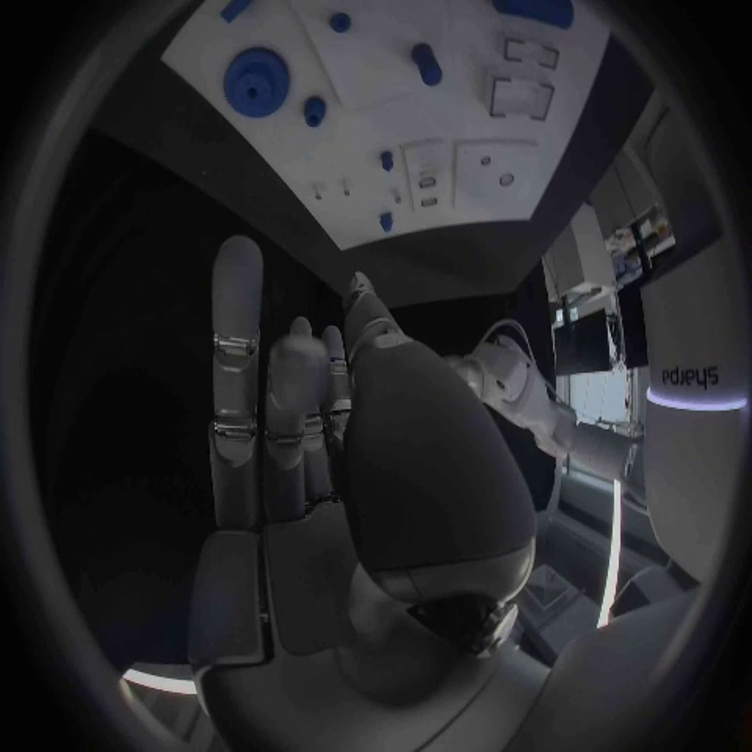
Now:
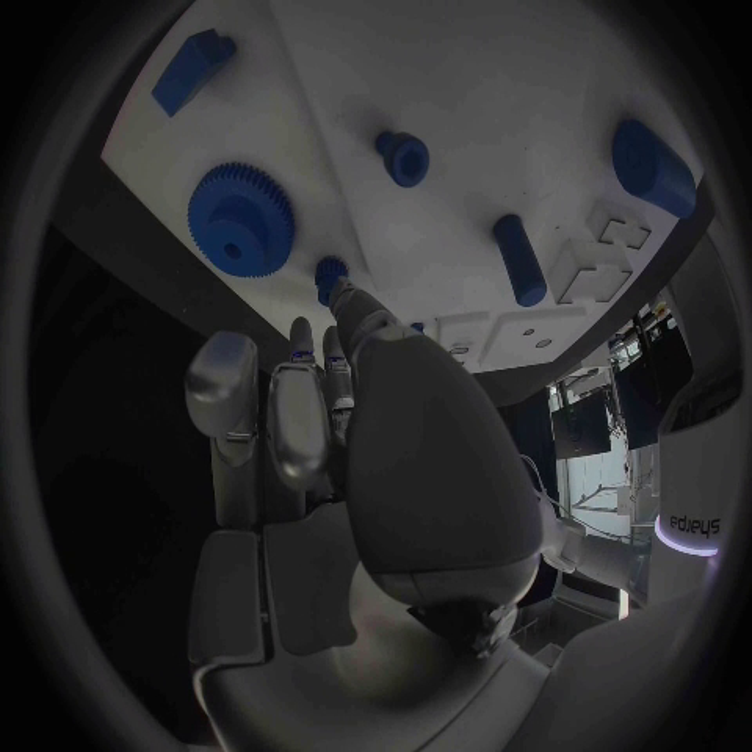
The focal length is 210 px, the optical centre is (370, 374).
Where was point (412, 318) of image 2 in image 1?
[381, 146]
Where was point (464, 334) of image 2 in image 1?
[426, 159]
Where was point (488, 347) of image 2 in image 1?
[453, 178]
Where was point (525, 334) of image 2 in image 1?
[483, 163]
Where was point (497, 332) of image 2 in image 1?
[455, 159]
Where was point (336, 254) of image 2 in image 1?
[316, 93]
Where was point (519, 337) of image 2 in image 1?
[478, 166]
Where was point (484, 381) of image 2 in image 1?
[467, 238]
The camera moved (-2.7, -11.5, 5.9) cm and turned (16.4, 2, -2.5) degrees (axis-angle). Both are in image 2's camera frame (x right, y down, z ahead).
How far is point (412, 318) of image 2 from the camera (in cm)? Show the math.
Same point in image 1: (381, 146)
Lens distortion: too large to triangulate
Depth ≈ 19.5 cm
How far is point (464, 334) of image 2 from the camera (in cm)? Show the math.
Same point in image 1: (426, 159)
Lens distortion: too large to triangulate
Depth ≈ 20.5 cm
